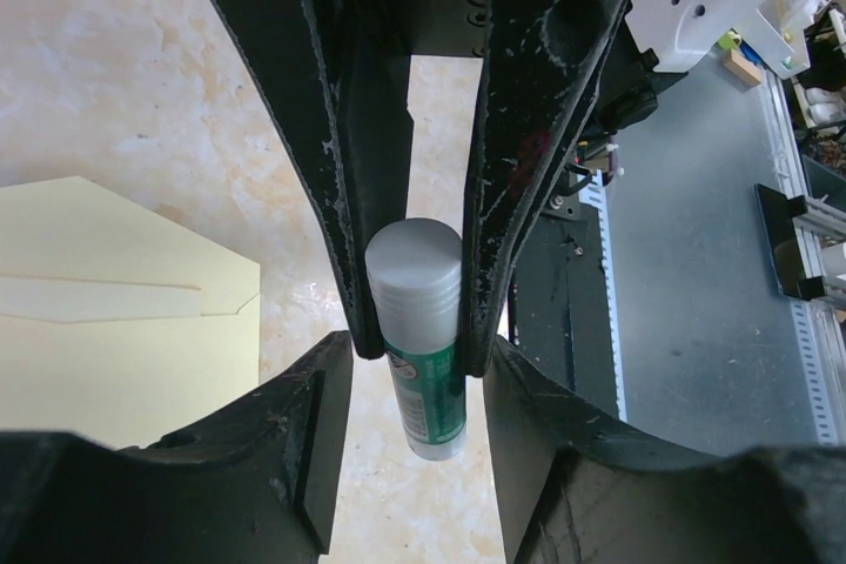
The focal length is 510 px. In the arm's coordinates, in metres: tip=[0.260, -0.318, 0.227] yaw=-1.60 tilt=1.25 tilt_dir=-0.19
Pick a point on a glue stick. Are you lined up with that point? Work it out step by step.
Glue stick: pixel (414, 249)
Where the gripper would land, going straight down: (272, 410)
Gap right in the image ≈ -0.023 m (as if seen from straight overhead; perspective puts the point's pixel right of the landing spot)
Gap up in the image ≈ 0.007 m
Image right, in the arm's axes = (cos(yaw), sin(yaw)) = (cos(-1.60), sin(-1.60)) = (-0.029, -1.000)
Image up, in the arm's axes = (-sin(yaw), cos(yaw)) = (1.000, -0.029)
Move = gap right × image right + gap up × image up = -0.023 × (-0.029, -1.000) + 0.007 × (1.000, -0.029) = (0.008, 0.023) m
Target = tip + move = (0.260, -0.318) + (0.008, 0.023) = (0.268, -0.295) m
Distance to move = √(0.008² + 0.023²) = 0.024 m
Lined up (within 0.02 m)? 0.024 ≥ 0.02, so no
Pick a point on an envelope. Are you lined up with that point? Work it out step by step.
Envelope: pixel (85, 308)
Where the gripper would land, going straight down: (272, 410)
Gap right in the image ≈ -0.115 m
Gap up in the image ≈ 0.051 m
Image right, in the arm's axes = (cos(yaw), sin(yaw)) = (cos(-1.60), sin(-1.60)) = (-0.029, -1.000)
Image up, in the arm's axes = (-sin(yaw), cos(yaw)) = (1.000, -0.029)
Move = gap right × image right + gap up × image up = -0.115 × (-0.029, -1.000) + 0.051 × (1.000, -0.029) = (0.054, 0.114) m
Target = tip + move = (0.260, -0.318) + (0.054, 0.114) = (0.314, -0.204) m
Distance to move = √(0.054² + 0.114²) = 0.126 m
Lined up (within 0.02 m)? 0.126 ≥ 0.02, so no
